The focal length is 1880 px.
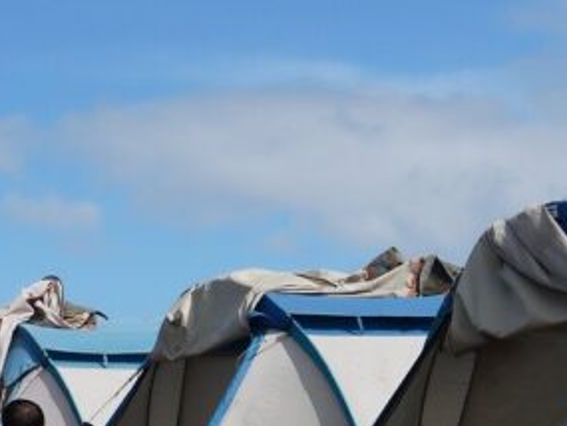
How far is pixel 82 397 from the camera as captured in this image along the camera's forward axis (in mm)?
11550

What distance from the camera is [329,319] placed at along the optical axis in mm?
9168

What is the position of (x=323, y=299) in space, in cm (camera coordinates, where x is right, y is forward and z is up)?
(19, 926, -42)

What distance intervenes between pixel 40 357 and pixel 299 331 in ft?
10.5

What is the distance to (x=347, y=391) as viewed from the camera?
8903 millimetres

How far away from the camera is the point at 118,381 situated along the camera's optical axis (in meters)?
11.8

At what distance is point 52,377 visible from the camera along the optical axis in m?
11.7

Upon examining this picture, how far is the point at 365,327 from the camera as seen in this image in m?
9.26

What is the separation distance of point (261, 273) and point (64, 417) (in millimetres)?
2588

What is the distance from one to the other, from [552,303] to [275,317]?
212 centimetres

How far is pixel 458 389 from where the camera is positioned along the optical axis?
8.26 m

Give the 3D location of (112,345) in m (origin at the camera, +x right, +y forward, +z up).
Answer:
(-1.09, 11.99, -0.85)

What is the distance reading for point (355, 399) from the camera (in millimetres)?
8898

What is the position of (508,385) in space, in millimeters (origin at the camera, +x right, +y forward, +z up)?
(972, 8296, -749)

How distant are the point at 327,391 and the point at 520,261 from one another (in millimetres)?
1851

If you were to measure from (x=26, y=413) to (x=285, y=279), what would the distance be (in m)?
1.45

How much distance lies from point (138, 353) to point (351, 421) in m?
3.42

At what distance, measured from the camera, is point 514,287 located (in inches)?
293
